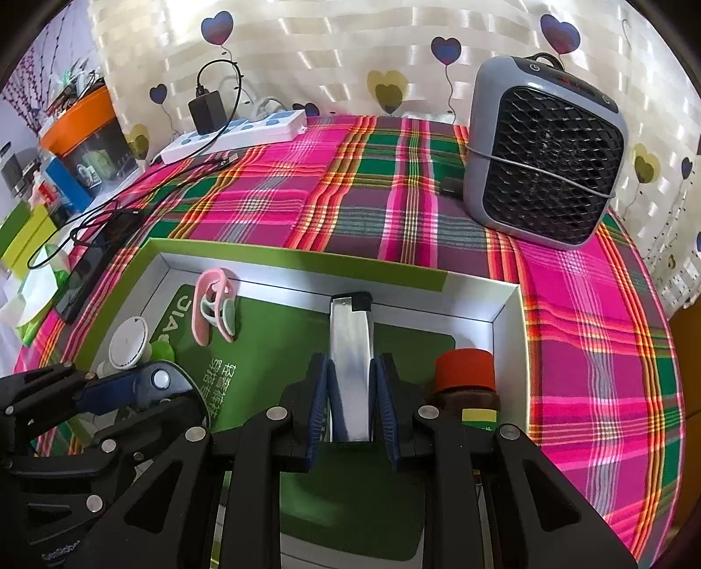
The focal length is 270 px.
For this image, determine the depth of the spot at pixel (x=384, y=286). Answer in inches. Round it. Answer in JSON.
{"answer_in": 5}
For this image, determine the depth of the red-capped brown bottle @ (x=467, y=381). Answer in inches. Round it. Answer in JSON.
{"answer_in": 4}
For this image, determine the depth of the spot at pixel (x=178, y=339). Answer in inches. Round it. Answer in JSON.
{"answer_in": 6}
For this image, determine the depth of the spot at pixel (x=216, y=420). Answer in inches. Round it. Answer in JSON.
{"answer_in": 5}
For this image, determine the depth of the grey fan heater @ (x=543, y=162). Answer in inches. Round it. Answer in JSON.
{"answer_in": 5}
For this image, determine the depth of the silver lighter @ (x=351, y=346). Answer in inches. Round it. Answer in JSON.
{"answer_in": 5}
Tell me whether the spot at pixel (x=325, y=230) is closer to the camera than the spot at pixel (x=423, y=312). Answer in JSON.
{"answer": false}
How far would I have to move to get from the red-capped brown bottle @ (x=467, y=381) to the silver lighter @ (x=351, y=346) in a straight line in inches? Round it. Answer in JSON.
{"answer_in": 2}
